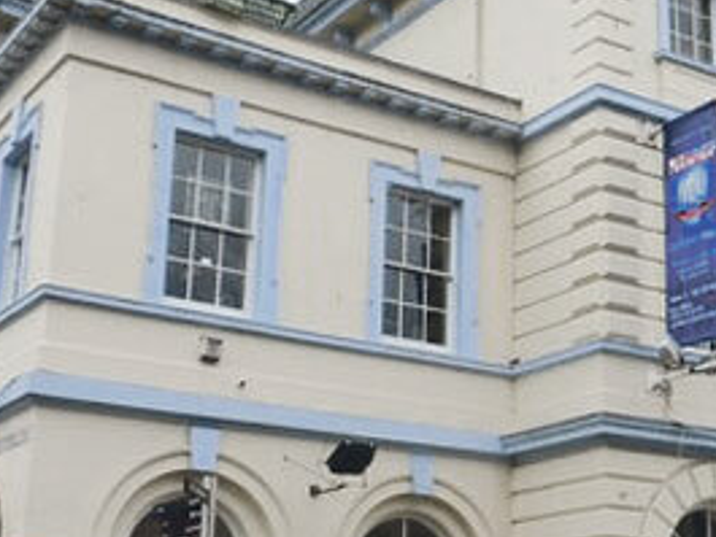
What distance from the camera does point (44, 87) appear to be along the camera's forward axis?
1667 centimetres

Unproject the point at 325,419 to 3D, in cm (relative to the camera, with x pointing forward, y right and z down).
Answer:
(1640, -35, 168)

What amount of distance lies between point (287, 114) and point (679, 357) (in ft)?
17.5

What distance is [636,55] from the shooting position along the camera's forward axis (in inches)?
691

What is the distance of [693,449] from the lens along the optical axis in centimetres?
1638

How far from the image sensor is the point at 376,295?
17.3 m

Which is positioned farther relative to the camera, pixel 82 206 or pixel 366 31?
pixel 366 31

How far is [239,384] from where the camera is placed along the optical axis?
1607 cm

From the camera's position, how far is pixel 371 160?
17699mm

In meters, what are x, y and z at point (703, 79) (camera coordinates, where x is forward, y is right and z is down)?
(18.05, 4.33, -2.39)

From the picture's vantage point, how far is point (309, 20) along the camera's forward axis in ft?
78.5

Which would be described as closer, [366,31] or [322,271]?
[322,271]

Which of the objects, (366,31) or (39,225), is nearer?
(39,225)

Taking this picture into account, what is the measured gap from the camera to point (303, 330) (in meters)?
16.6

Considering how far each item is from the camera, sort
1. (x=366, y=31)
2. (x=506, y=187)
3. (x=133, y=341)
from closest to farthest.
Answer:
(x=133, y=341), (x=506, y=187), (x=366, y=31)

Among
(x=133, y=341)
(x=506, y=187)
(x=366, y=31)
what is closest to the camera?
(x=133, y=341)

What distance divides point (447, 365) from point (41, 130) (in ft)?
17.2

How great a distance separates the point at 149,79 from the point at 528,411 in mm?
5770

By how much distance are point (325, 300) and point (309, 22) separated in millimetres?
8142

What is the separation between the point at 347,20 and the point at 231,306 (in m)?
7.91

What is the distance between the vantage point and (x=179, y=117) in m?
16.6

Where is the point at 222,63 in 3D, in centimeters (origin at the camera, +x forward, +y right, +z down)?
(1692, -149, -231)

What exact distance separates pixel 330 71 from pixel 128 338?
13.3 ft
